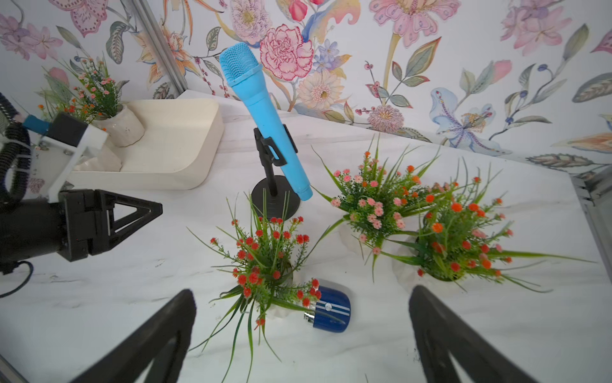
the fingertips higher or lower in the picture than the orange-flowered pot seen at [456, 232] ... Lower.
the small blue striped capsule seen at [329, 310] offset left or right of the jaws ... 44 mm to the right.
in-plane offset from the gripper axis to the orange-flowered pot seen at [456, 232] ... 186 mm to the right; 74 mm down.
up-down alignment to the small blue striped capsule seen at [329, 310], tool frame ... 221 mm down.
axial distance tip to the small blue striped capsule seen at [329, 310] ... 151 mm.
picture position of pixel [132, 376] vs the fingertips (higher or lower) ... Lower.
